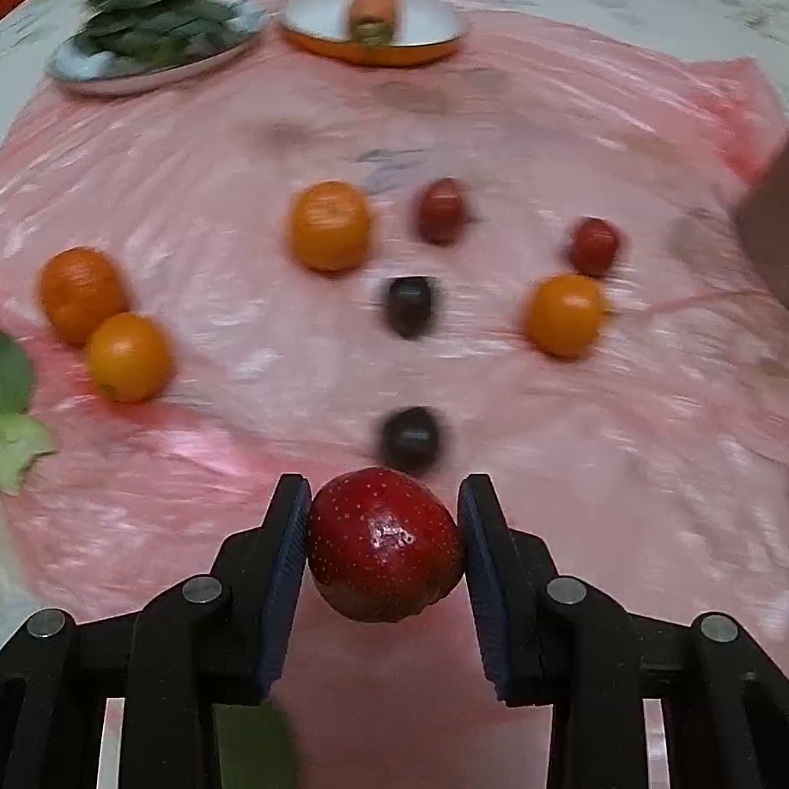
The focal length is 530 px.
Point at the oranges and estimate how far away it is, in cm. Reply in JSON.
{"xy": [330, 227], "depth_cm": 24.0}
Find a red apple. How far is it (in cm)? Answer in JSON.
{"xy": [384, 543], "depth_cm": 9.7}
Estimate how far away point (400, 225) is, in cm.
27.6
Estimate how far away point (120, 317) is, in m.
0.204
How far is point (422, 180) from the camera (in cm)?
29.3
